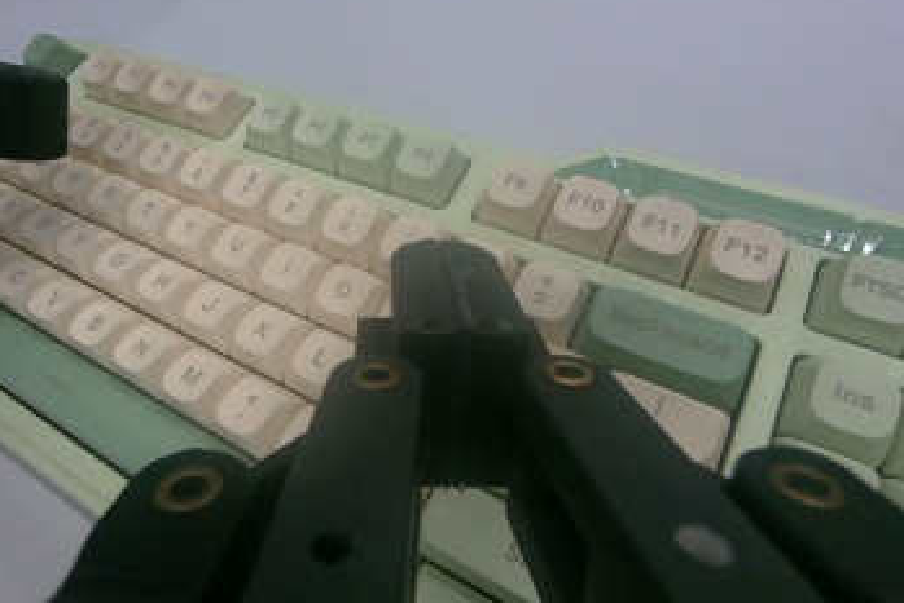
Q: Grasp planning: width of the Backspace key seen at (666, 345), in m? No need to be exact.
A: 0.02 meters
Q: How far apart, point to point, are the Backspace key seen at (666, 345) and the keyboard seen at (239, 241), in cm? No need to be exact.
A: 12 centimeters
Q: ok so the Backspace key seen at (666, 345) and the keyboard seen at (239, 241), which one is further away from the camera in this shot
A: The keyboard
